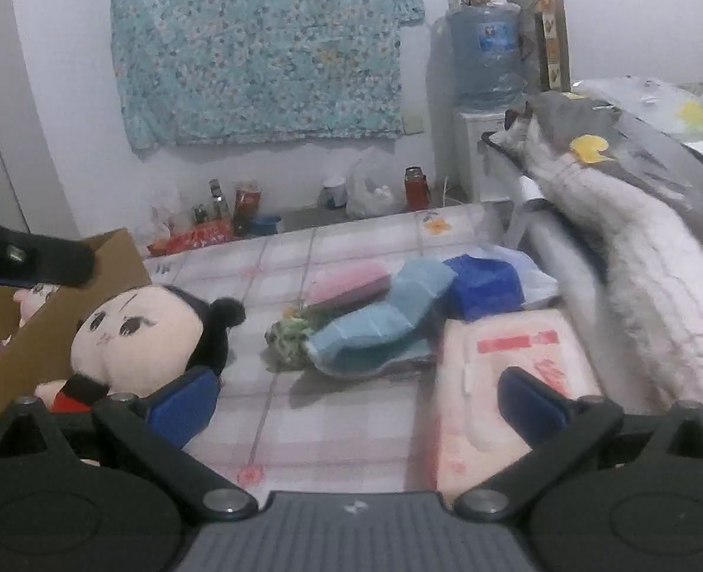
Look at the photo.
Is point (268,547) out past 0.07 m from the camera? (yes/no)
No
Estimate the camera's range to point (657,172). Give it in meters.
Approximately 0.309 m
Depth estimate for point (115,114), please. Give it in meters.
Approximately 1.768 m
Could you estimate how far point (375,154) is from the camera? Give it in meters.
Approximately 1.887 m
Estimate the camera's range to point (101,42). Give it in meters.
Approximately 1.629 m
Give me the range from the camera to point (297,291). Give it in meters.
Approximately 0.557 m
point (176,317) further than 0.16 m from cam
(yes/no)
Yes
